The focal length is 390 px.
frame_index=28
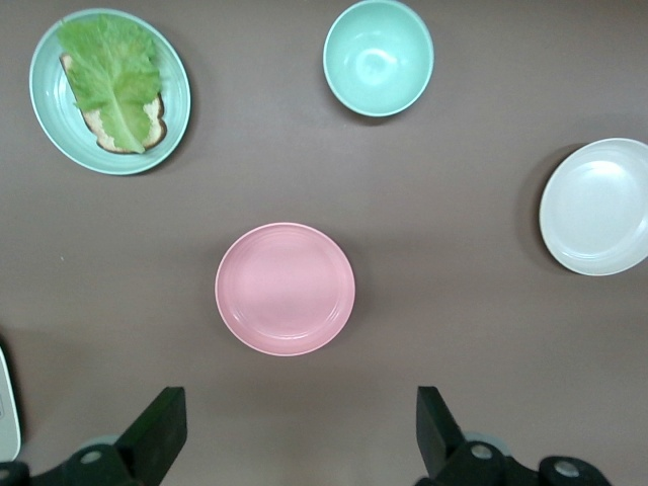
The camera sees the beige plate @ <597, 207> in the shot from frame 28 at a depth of five hundred sixty-three millimetres.
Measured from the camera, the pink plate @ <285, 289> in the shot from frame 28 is five hundred seventy-eight millimetres away.
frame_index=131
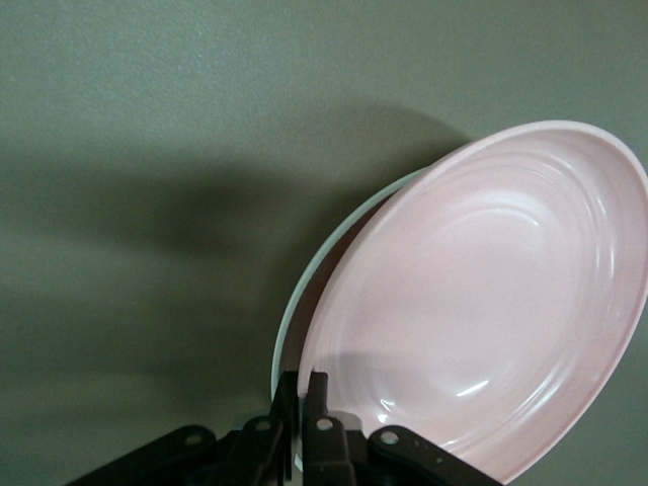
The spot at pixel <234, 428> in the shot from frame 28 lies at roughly six hundred twenty-two millimetres from the camera.
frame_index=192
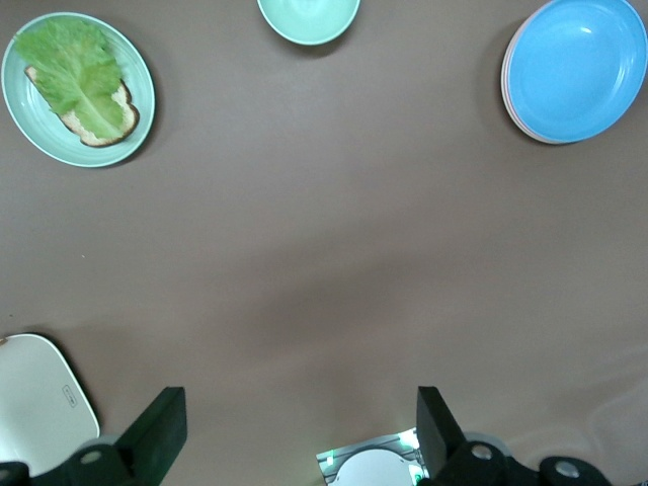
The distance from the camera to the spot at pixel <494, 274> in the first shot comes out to five hundred eighty-seven millimetres.
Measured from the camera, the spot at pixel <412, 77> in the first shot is five hundred millimetres away.
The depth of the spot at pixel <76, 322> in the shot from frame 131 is one hundred fifty-six millimetres.
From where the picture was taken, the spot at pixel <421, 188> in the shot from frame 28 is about five hundred fifty-eight millimetres away.
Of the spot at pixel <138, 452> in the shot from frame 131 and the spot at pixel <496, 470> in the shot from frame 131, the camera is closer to the spot at pixel <138, 452> in the shot from frame 131.
